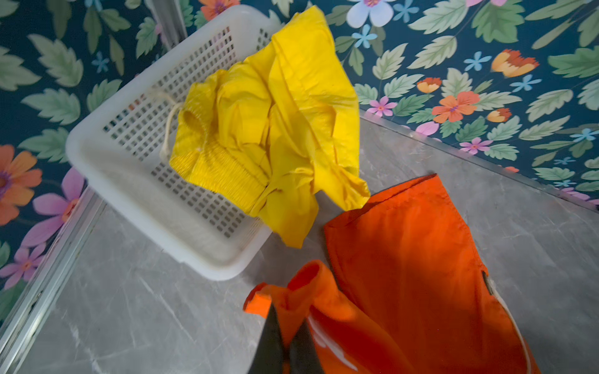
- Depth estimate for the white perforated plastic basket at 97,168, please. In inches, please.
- Depth: 9.9 in.
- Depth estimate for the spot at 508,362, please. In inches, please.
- Depth: 14.6 in.
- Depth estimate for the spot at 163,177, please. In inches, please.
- Depth: 14.1 in.
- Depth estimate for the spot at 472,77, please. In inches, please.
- Depth: 14.6 in.
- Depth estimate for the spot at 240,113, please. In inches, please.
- Depth: 12.8 in.
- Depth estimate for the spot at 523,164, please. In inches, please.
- Depth: 19.8 in.
